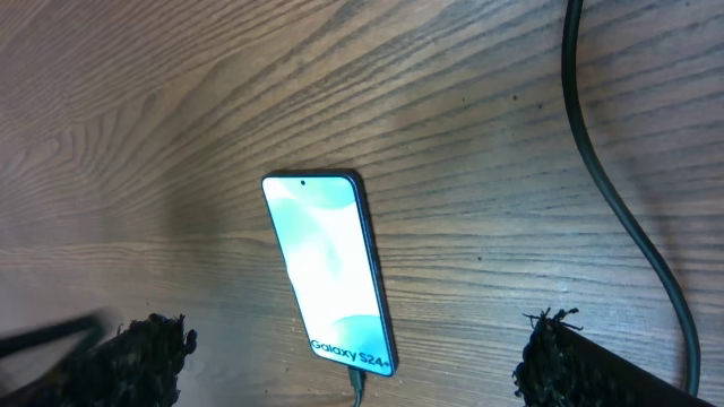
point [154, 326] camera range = 3.2 in
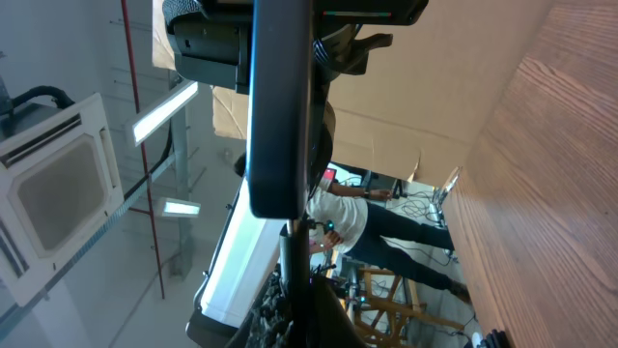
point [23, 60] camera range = 92.0 in
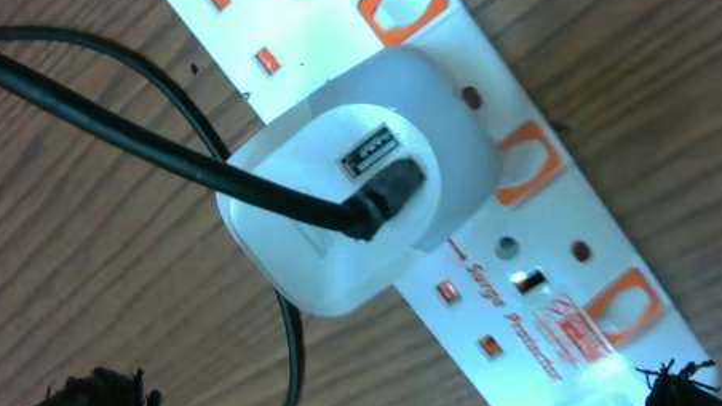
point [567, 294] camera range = 5.9 in
